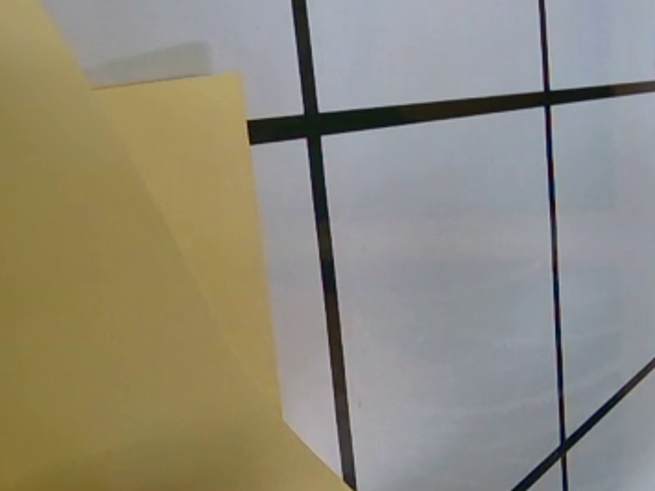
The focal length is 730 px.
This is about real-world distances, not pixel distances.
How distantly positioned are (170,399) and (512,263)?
11.4 centimetres

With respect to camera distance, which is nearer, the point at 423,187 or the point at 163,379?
the point at 163,379

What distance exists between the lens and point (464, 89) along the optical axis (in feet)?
0.561

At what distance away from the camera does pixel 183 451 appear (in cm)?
10.3

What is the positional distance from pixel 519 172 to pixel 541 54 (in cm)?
3.4

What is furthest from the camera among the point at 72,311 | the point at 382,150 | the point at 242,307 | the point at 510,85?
the point at 510,85

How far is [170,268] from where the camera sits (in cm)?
10.2

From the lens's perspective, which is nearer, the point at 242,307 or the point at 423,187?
the point at 242,307

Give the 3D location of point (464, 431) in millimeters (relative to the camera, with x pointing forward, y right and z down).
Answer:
(174, 31, 43)

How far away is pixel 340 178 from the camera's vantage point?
13.6cm

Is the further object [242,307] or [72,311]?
[242,307]

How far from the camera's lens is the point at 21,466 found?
0.274 feet

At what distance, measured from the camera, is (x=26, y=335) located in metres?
0.085

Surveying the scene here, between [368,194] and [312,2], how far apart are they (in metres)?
0.036

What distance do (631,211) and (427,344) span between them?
134 mm

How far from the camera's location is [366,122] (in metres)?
0.142

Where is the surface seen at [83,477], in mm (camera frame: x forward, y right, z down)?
(90, -32, 30)

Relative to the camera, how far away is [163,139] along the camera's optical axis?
0.337 ft

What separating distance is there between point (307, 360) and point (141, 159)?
49mm

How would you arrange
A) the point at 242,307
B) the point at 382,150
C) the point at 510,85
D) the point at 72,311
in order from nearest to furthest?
the point at 72,311 → the point at 242,307 → the point at 382,150 → the point at 510,85

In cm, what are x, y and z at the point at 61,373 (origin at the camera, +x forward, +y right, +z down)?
(8.8, -3.4, 1.6)

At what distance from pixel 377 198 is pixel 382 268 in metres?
0.014

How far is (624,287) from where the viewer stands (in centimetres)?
25.9
